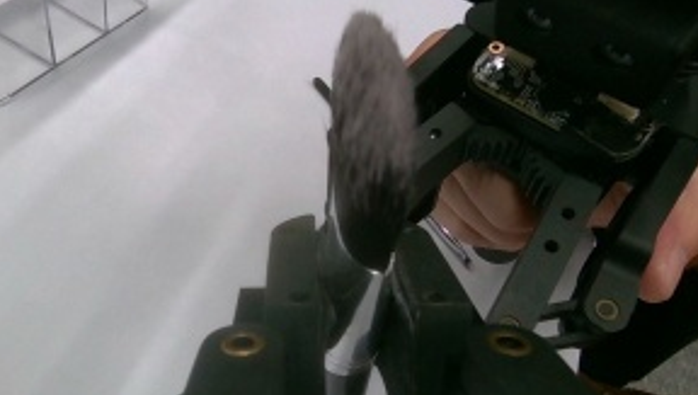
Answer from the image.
### Give the depth of pixel column 611, row 270 relative to the camera. (in centimeters)
13.5 cm.

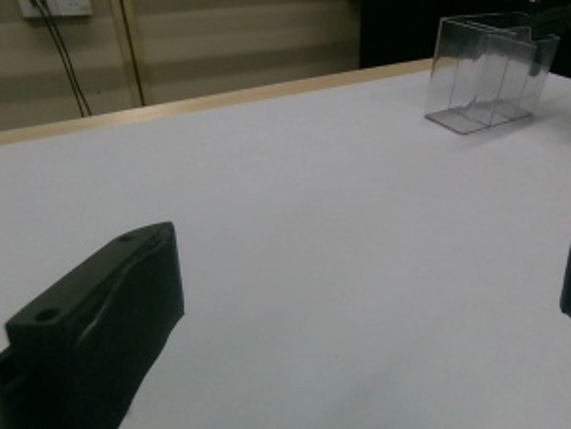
### Give the depth of pixel column 143, row 236 relative to the camera. (in centimeters)
8.2 cm.

